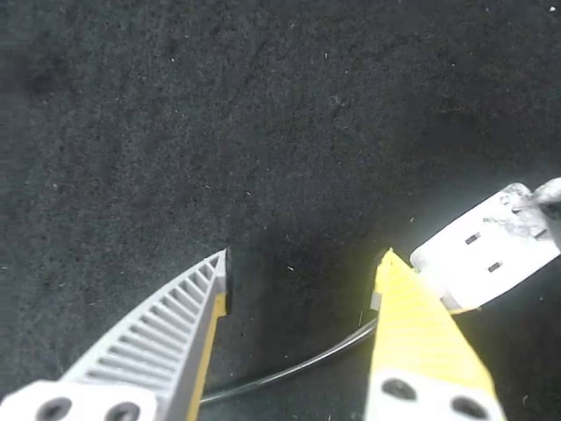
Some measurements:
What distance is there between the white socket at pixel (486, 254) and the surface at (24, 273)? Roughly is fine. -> Close to 17 cm.
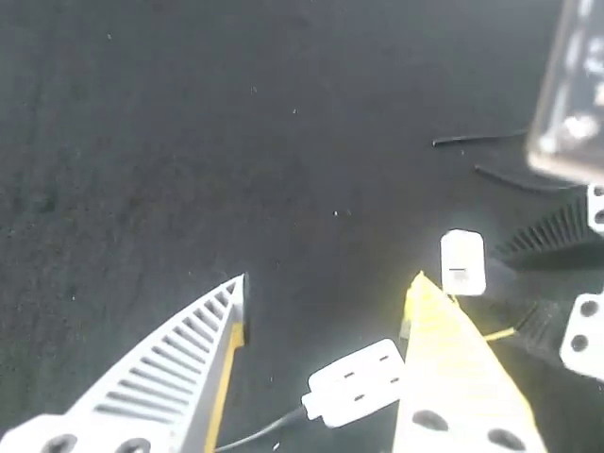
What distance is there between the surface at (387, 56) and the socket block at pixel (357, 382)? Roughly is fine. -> Close to 27 cm.
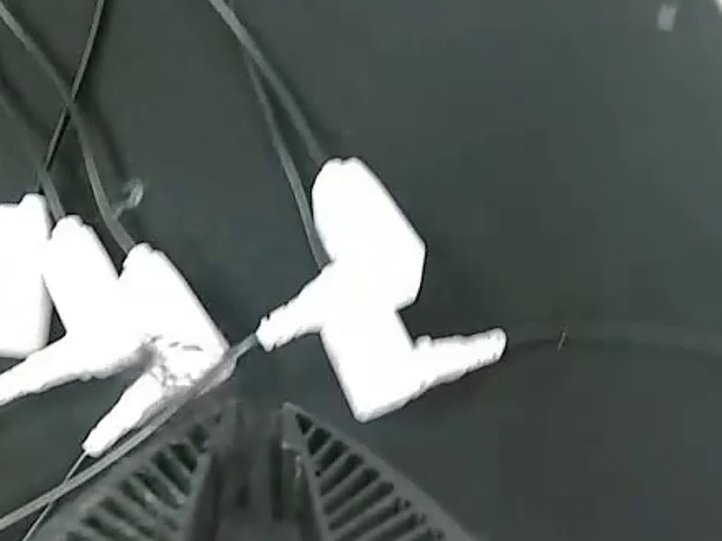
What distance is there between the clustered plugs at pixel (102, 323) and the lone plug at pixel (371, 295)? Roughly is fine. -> Close to 10 cm.
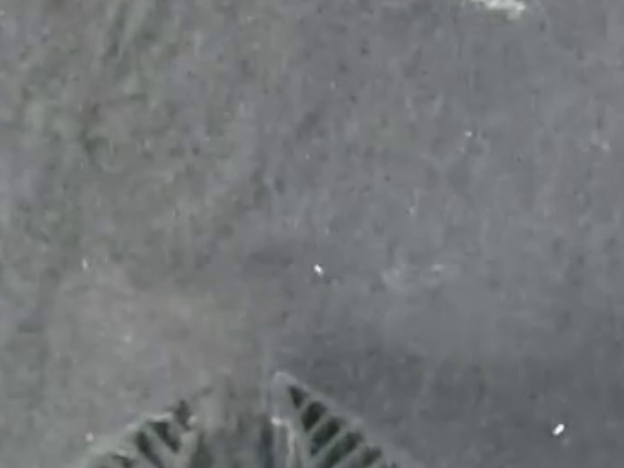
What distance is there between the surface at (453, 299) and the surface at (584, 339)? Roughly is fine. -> Close to 2 cm.
